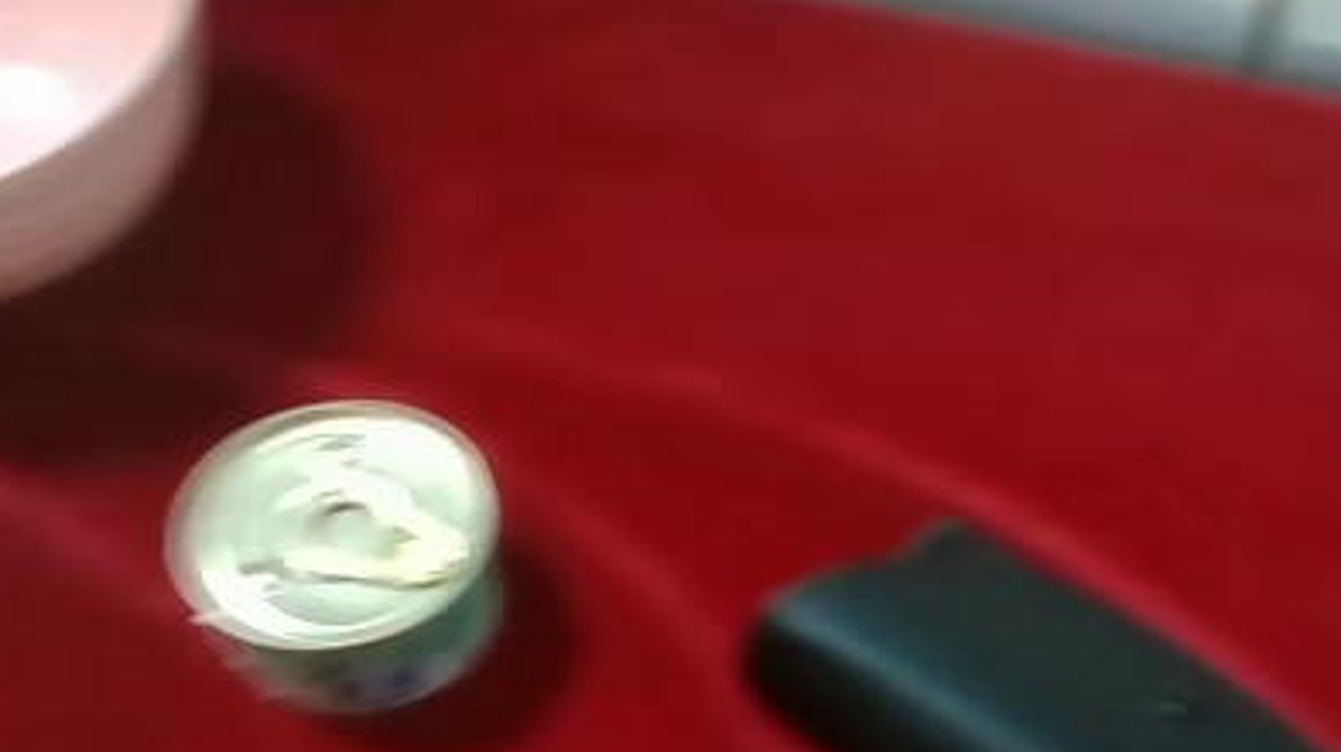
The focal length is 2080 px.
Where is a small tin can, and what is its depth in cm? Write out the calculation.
Position in the image: (336, 528)
Edges: (169, 557), (494, 557)
Size in pixels = 494 - 169 = 325 px
Actual size: about 6.9 cm
Depth = focal length * actual size / size in pixels = 2080 * 6.9 / 325 = 44.2 cm
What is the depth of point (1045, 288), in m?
0.56
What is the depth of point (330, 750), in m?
0.47
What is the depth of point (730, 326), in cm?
54.7
